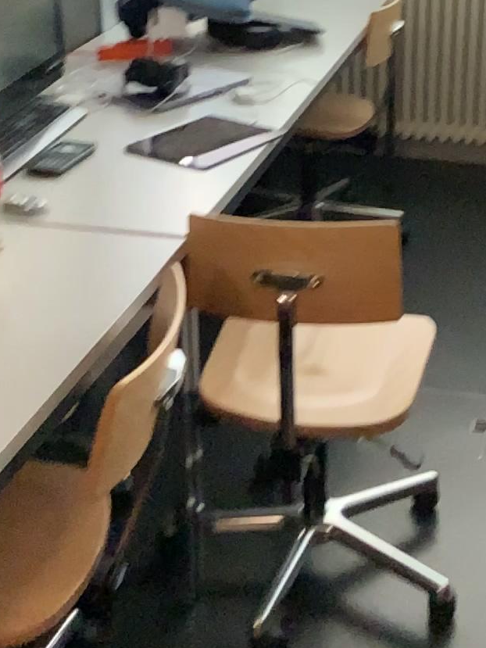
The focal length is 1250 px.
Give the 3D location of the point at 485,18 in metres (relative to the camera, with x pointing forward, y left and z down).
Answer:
(4.22, -0.85, -1.06)

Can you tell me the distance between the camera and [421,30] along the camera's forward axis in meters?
4.31

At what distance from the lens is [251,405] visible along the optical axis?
2266mm

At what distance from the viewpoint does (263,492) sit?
8.77 feet

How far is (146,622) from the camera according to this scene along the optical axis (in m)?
2.35

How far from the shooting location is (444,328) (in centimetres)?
338

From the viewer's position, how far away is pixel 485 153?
4.41 meters

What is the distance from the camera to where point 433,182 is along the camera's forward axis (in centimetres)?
437

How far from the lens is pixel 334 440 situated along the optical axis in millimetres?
2281

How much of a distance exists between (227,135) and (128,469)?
700mm

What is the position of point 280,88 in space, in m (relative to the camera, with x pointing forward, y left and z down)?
(2.84, -0.09, -0.54)

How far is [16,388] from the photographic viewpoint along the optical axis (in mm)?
1660

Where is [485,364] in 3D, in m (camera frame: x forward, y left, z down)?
(3.18, -0.62, 0.10)
